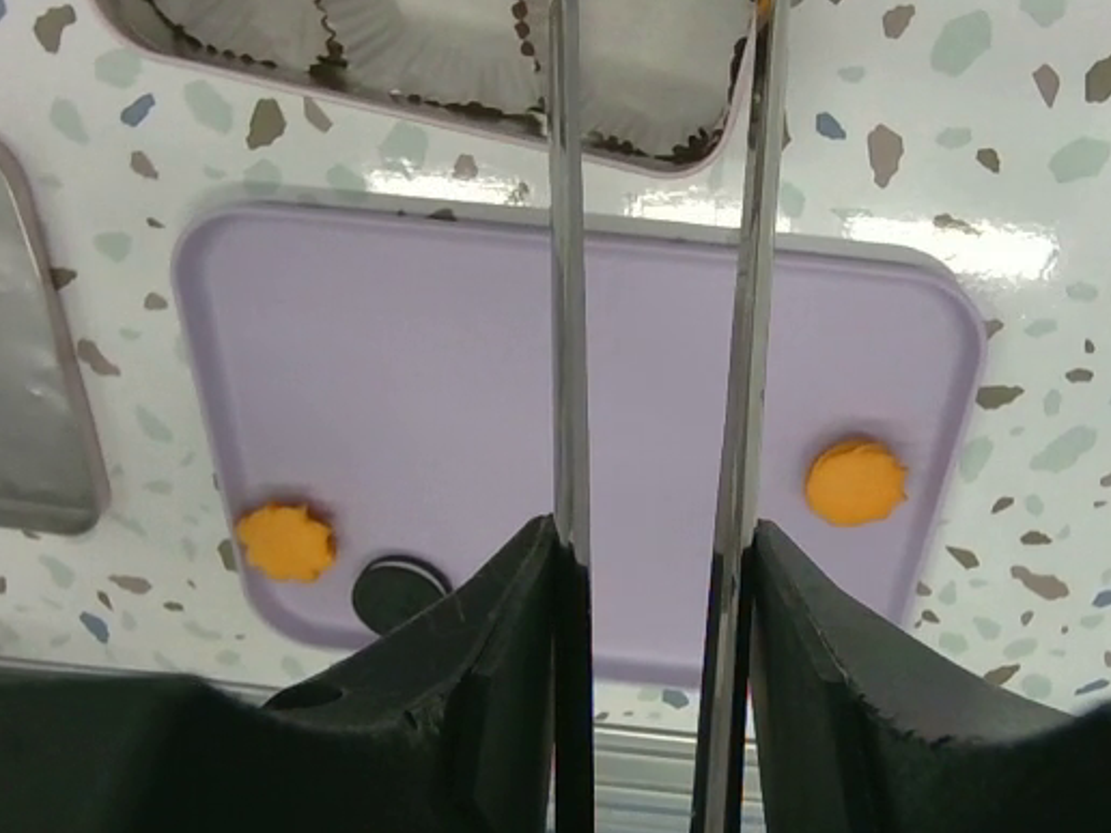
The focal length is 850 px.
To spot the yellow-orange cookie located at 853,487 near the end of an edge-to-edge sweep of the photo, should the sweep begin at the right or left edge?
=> left
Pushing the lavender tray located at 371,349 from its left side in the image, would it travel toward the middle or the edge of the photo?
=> the middle
